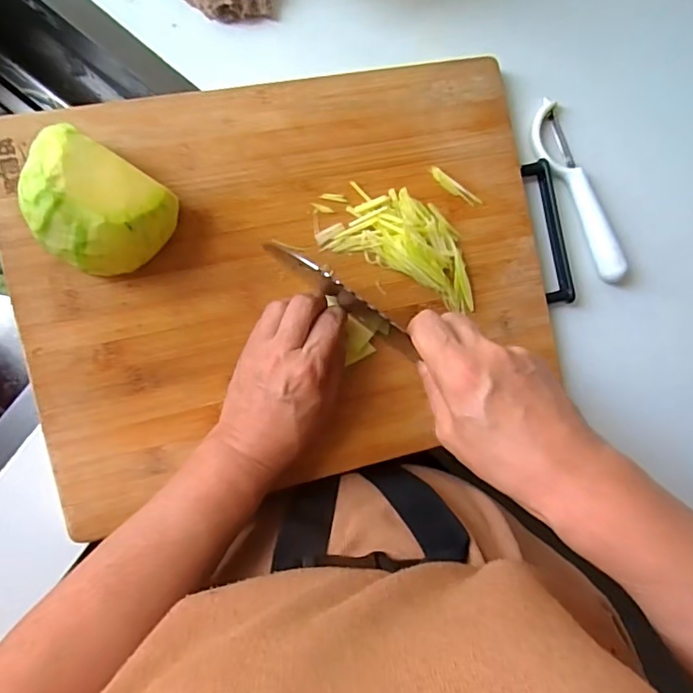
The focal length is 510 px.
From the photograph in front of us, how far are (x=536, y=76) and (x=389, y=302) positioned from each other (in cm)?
65.3

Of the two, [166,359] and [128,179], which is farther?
[166,359]

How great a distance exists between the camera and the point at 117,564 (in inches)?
10.88

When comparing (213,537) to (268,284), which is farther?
(268,284)

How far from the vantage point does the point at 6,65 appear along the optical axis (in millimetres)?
524

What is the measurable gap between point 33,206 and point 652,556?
1.221 ft

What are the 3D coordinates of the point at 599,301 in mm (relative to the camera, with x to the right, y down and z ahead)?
(555, -98, 1125)

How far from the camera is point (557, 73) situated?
31.88 inches

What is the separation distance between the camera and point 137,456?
1.176ft

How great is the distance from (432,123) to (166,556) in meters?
0.351

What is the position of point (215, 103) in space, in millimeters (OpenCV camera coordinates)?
(-94, -175, 368)

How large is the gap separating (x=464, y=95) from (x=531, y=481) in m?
0.304

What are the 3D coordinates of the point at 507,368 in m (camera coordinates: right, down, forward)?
(0.083, 0.011, 0.266)

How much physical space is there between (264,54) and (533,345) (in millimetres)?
316

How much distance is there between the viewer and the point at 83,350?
1.146 ft

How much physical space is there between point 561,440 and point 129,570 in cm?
23.5

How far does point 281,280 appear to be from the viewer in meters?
0.376

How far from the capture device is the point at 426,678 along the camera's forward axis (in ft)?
0.626

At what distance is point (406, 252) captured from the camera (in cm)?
37.5

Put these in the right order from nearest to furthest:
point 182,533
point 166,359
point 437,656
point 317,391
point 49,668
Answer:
point 437,656, point 49,668, point 182,533, point 317,391, point 166,359

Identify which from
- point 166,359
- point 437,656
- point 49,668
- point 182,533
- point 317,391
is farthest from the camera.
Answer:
point 166,359

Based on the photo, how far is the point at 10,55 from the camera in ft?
1.711

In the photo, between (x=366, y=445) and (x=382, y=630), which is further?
(x=366, y=445)
